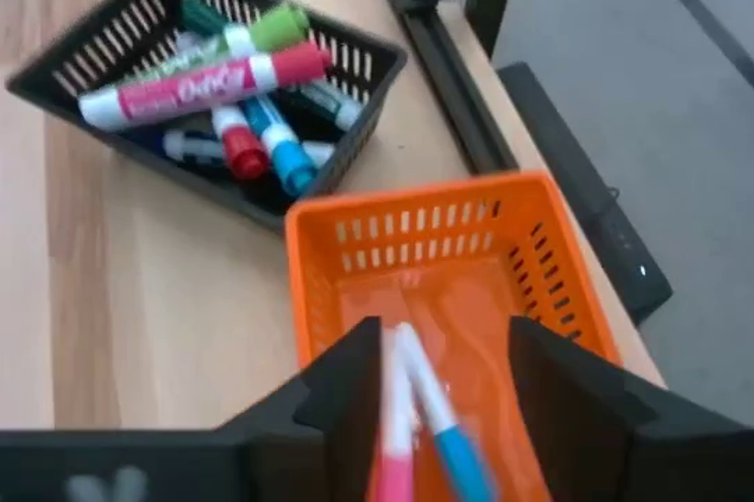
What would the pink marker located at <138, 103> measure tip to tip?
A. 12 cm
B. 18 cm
A
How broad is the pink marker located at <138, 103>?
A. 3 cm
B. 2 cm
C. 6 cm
B
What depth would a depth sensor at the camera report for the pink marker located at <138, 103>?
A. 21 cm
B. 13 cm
A
